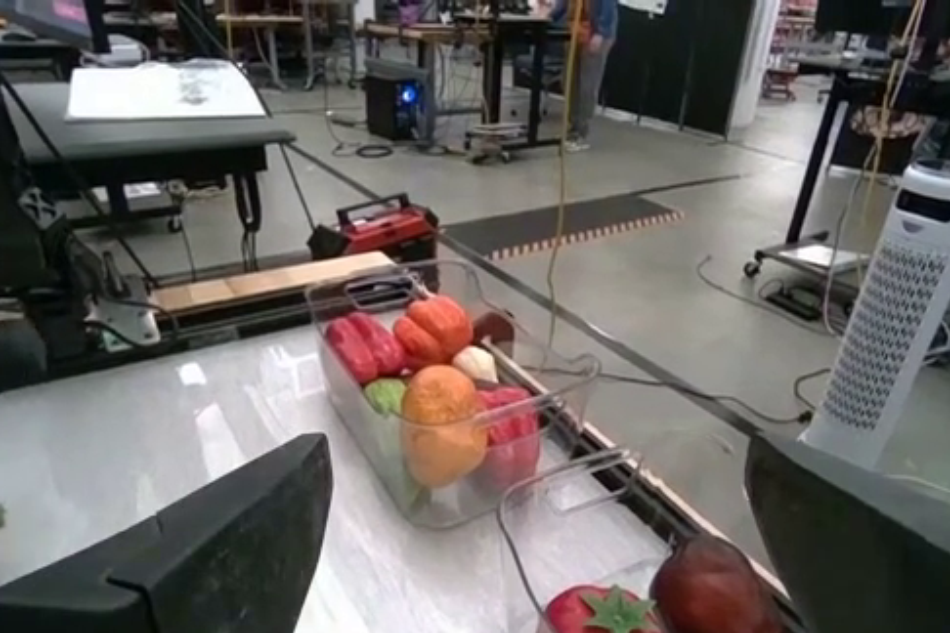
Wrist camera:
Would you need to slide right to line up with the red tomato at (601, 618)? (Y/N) Y
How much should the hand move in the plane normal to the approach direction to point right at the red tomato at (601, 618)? right by 5.4 cm and down by 19.6 cm
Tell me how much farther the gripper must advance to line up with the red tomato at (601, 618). 17.4 cm
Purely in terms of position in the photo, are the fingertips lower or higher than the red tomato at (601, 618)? higher
